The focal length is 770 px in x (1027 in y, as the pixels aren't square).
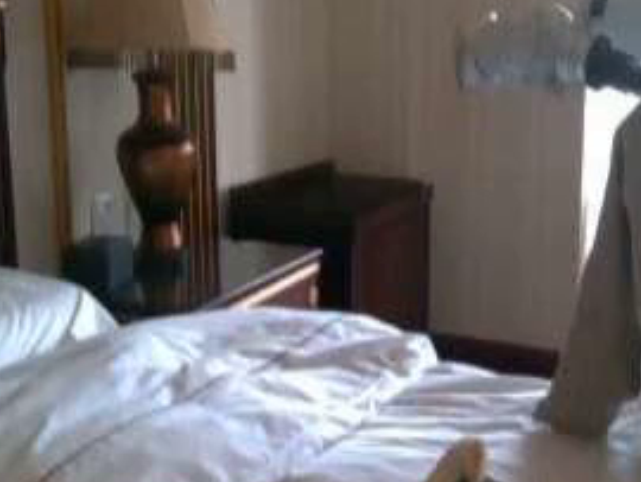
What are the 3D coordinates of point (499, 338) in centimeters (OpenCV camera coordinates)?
(75.5, 30.3, 314.9)

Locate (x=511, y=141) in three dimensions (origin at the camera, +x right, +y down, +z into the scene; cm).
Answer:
(80.1, -31.2, 313.9)

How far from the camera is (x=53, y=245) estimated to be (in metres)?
2.189

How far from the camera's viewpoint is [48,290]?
1.632 m

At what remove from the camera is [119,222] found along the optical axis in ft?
7.854

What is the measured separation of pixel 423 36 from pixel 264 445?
2.432 metres

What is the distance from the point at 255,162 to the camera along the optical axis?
3.038 meters

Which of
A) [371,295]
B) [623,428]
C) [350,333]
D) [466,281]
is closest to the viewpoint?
[623,428]

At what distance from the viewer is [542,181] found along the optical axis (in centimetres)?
308.3

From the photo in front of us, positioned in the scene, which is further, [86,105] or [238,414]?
[86,105]

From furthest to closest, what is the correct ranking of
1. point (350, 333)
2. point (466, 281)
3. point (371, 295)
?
point (466, 281) → point (371, 295) → point (350, 333)

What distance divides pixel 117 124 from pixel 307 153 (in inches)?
45.33

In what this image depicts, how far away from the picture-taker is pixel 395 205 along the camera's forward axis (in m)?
2.941

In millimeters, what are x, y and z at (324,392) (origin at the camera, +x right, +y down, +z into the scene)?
(11, 184, 1260)

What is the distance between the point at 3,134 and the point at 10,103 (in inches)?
3.78

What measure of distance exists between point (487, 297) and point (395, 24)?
0.968 m

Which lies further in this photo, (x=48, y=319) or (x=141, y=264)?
(x=141, y=264)

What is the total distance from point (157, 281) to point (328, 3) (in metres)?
1.713

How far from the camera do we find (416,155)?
3316 millimetres

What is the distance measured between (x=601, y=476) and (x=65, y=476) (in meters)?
0.709

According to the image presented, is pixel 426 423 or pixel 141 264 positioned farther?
pixel 141 264

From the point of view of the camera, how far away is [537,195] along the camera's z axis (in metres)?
3.090

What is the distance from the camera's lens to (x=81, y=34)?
6.942ft
